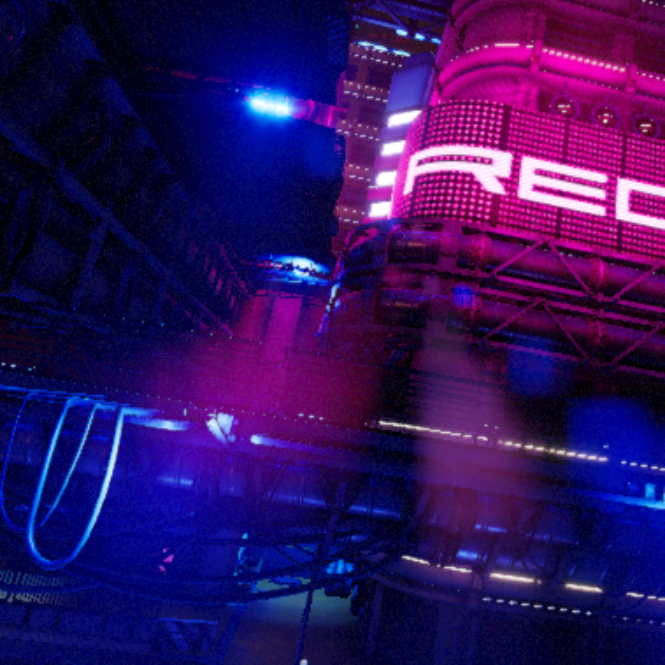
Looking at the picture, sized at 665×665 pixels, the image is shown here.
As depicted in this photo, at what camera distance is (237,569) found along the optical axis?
33.7 metres

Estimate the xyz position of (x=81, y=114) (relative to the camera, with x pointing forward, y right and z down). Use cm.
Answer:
(1081, -456, -409)

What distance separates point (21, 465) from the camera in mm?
12589

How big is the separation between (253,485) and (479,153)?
18076 mm

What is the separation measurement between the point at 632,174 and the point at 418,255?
11026 millimetres

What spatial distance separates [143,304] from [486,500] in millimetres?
11240

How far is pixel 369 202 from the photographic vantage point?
41088 millimetres

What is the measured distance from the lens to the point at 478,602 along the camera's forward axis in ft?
70.5

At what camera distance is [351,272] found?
24.1 m

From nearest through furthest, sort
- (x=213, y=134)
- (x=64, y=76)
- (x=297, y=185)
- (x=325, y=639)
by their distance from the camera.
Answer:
1. (x=64, y=76)
2. (x=213, y=134)
3. (x=297, y=185)
4. (x=325, y=639)

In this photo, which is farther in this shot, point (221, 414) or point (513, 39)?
point (513, 39)

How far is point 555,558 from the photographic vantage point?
12.3m

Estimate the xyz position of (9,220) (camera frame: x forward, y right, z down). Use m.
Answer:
(9.91, -5.13, -1.91)

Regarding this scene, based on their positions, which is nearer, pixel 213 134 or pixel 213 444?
pixel 213 444

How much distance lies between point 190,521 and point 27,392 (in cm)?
467

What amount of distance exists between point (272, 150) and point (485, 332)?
35.9 ft

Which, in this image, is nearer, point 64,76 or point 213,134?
point 64,76

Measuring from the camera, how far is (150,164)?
14.3m

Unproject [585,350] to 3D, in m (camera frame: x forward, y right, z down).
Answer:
(20.59, 9.72, 0.67)

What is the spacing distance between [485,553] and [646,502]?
490 cm

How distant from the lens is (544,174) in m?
23.1

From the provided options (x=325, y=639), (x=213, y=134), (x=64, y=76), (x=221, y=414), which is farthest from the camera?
(x=325, y=639)

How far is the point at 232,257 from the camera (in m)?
24.1
